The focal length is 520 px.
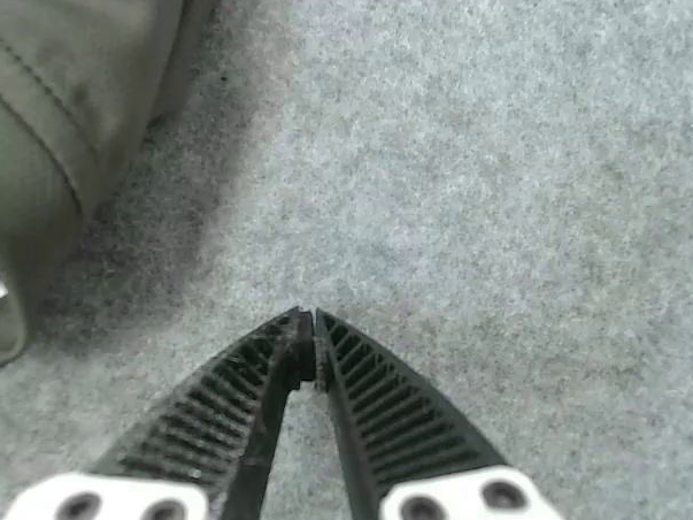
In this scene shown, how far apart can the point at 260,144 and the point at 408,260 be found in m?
0.05

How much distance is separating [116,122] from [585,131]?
0.401 ft

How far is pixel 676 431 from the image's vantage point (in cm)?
14.5

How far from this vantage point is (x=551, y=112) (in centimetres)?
14.7

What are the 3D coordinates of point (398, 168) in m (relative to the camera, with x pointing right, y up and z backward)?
(0.014, 0.025, -0.141)

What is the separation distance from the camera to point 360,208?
0.14 metres

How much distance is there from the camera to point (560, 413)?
14.2 centimetres

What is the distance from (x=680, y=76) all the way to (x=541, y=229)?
0.06 m

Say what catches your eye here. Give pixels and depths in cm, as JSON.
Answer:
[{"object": "olive shirt", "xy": [61, 113], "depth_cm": 10.2}]

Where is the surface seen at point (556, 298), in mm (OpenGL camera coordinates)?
(58, -11, -144)

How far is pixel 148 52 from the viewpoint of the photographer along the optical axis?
118mm

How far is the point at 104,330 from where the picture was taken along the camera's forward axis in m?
0.13

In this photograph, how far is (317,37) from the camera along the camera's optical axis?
142 mm

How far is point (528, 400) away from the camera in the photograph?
0.464 feet

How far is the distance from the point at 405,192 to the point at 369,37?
1.74 inches
